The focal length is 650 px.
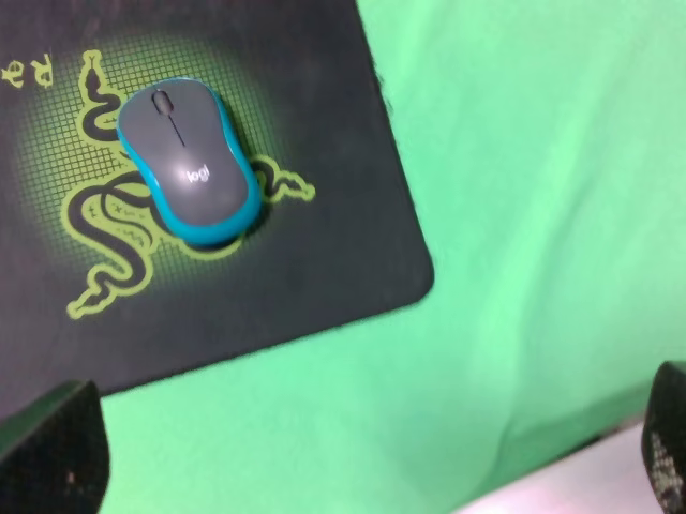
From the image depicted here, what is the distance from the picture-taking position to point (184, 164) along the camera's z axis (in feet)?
1.066

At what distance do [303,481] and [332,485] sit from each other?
0.052 ft

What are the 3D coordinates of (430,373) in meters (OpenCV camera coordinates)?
(0.046, 0.063, 0.366)

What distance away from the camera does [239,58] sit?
370 millimetres

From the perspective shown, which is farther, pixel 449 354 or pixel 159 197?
pixel 449 354

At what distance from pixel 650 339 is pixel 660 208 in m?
0.080

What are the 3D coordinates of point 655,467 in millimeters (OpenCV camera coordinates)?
(46, 31, 98)

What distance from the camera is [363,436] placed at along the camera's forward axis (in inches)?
14.08

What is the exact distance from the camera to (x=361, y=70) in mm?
379

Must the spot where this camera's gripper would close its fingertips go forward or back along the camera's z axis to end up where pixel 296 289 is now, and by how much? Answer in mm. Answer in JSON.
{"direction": "forward", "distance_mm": 237}

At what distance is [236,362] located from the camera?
35.4 cm

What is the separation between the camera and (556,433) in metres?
0.370

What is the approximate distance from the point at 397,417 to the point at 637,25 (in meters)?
0.281

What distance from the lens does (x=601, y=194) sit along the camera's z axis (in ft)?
1.288

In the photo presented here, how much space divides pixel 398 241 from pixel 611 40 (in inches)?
7.24

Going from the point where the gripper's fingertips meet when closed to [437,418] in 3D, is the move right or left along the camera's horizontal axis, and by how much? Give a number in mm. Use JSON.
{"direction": "right", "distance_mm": 46}

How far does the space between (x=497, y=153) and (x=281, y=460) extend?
0.215 m

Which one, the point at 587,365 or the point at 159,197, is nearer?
the point at 159,197

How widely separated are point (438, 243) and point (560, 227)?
0.243ft

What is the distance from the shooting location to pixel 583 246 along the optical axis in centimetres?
38.7

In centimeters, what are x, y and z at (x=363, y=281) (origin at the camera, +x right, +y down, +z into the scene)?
(0.9, 1.1, 36.6)

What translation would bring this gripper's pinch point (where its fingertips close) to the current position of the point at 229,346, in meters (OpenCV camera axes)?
(-0.068, 0.016, 0.230)

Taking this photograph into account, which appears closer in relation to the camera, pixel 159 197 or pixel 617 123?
pixel 159 197

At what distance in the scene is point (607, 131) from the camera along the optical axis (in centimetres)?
39.7

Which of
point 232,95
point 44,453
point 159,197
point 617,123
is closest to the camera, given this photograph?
point 44,453

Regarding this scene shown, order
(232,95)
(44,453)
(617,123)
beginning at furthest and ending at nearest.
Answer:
(617,123), (232,95), (44,453)

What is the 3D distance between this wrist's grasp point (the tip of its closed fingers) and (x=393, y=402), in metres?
0.244
